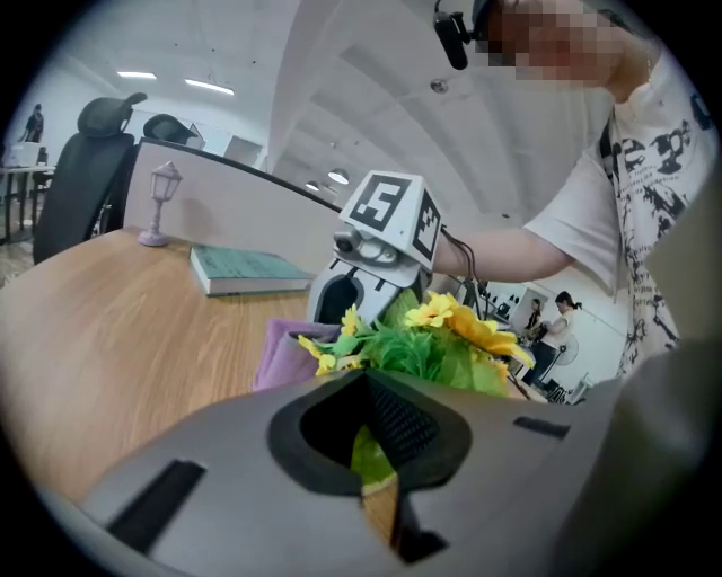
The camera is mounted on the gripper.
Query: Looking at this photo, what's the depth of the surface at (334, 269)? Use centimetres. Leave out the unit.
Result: 19.1
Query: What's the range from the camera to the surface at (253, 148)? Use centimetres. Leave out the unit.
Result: 308.6
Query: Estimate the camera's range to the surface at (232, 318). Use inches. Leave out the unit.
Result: 8.3
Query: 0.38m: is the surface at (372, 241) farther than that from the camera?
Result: no
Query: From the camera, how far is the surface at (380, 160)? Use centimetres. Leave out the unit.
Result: 403.5
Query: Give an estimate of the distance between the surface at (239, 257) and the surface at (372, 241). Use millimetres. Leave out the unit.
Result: 339
